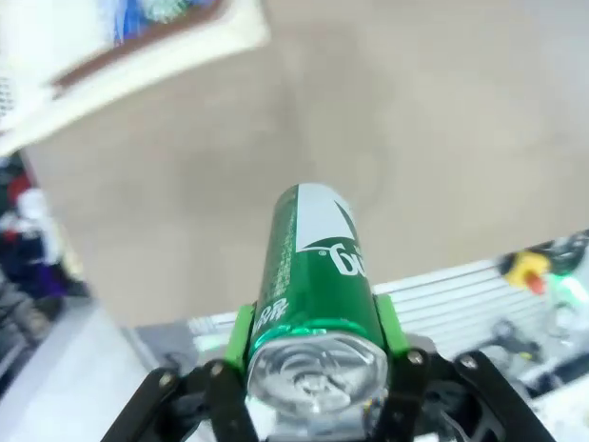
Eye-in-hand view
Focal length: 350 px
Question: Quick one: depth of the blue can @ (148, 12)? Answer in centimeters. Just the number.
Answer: 30.2

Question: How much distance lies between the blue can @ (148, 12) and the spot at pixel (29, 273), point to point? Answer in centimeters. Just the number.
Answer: 148.2

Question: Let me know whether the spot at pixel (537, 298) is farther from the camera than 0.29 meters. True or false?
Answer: True.

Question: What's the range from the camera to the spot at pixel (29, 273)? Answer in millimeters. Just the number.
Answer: 1233

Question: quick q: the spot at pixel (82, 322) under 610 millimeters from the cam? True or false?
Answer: False.

